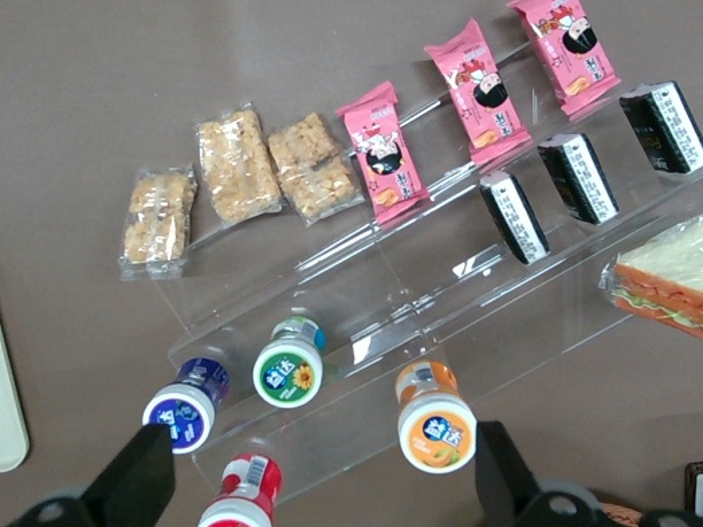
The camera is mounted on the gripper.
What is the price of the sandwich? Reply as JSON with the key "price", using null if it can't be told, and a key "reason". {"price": null, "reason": "The price can't be told from the photo."}
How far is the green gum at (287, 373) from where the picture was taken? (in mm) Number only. 421
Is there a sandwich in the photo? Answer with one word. Yes
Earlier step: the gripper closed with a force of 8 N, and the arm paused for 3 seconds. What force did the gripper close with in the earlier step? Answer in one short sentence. The gripper closed with a force of 8 N.
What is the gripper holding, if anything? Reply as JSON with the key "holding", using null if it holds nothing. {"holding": null}
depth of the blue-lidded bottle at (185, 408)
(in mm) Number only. 426
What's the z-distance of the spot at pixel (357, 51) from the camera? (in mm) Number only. 529
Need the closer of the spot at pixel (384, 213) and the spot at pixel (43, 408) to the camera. spot at pixel (384, 213)
